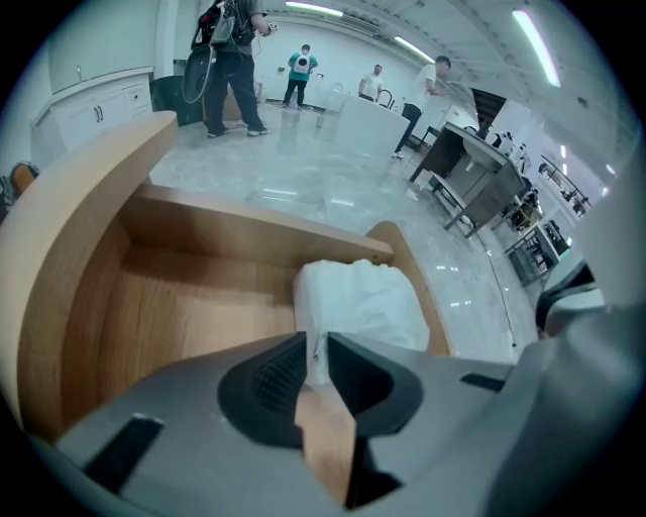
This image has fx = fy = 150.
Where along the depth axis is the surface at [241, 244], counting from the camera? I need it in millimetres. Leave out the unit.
128
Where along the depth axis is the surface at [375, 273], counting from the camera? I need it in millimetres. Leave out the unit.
136
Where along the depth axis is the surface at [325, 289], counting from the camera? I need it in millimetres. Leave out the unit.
120
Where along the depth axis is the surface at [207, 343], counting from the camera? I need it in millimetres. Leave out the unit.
99
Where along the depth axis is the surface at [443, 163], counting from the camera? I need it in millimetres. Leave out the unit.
1190
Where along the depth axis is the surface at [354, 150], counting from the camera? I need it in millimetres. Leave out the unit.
1487
